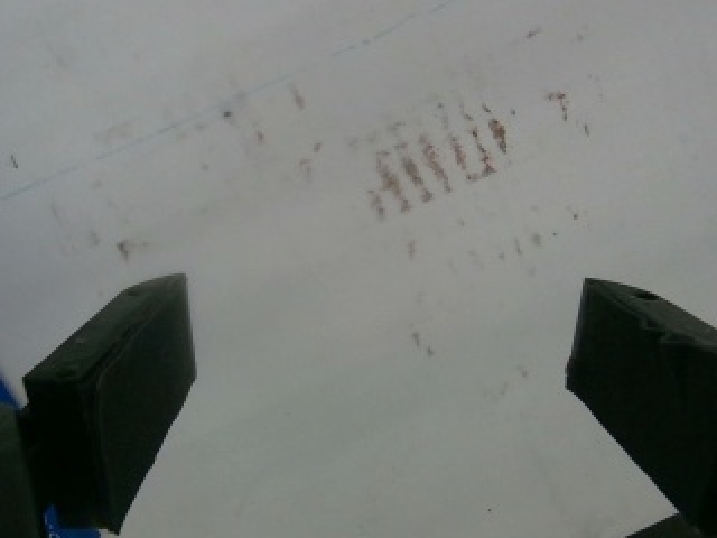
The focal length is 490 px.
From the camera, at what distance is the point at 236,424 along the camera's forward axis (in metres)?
0.24

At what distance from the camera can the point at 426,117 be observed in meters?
0.23

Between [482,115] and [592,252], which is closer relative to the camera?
[482,115]

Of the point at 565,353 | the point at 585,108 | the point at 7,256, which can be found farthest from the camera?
the point at 565,353

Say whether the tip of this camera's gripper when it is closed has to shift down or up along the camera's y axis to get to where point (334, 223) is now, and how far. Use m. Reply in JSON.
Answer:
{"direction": "up", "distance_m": 0.029}

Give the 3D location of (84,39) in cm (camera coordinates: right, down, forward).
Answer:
(-11.6, -9.7, 19.8)

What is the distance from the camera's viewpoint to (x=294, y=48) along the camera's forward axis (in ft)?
0.69

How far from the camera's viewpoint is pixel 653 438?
0.260ft

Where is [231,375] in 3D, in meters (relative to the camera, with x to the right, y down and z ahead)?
(-0.061, 0.051, 0.232)

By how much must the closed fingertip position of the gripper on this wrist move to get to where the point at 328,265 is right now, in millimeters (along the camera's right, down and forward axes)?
(-18, -9, 117)

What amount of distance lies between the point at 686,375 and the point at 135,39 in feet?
0.73

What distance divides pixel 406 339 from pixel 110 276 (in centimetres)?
14.3

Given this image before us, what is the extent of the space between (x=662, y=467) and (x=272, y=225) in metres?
0.18

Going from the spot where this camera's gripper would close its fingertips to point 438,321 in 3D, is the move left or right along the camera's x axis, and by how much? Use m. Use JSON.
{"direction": "right", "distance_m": 0.036}

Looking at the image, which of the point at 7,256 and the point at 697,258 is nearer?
the point at 7,256

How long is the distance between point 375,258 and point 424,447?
0.10 metres

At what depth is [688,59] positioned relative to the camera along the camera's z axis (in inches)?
9.51

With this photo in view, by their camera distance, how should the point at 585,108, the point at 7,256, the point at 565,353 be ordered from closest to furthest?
the point at 7,256 → the point at 585,108 → the point at 565,353

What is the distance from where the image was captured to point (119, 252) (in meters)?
0.21

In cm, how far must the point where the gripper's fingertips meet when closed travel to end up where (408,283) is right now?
12.6

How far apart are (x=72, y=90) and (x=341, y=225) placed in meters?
0.13

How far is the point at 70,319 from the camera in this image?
0.707 feet

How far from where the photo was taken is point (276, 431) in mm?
240

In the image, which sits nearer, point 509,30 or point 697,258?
point 509,30

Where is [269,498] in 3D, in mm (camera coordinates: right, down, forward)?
(-46, 118, 246)

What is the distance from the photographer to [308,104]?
217 mm

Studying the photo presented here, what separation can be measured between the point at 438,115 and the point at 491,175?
0.127 ft
